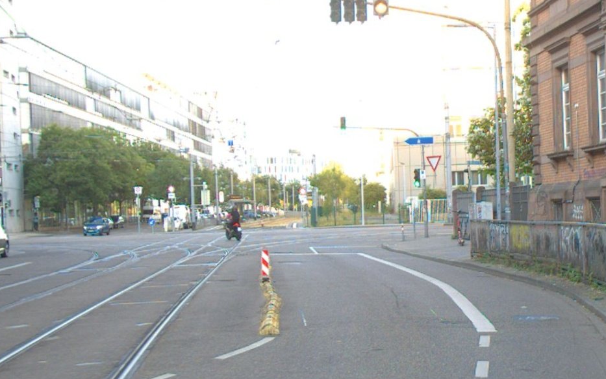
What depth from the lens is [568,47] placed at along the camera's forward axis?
1120 inches

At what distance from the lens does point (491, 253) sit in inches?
1056

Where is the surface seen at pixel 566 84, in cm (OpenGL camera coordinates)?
(761, 293, -2991)

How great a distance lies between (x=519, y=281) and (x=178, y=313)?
8.30m

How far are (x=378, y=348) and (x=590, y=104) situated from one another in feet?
55.6

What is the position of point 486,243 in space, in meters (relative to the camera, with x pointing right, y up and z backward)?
(4.84, -1.36, -27.29)

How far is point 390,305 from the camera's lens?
670 inches

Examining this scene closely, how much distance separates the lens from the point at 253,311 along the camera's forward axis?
16841mm

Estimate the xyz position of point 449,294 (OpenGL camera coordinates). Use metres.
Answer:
(2.65, -1.81, -18.71)

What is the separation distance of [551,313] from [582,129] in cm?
1354

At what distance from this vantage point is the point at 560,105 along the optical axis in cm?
2993

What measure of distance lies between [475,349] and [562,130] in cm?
1937

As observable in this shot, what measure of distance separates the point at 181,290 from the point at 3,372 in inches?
439

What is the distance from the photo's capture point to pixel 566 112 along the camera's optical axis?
29852 mm

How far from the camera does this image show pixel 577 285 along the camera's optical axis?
18.5m

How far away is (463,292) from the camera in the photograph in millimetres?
19372

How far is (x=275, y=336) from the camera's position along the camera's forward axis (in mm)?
13080
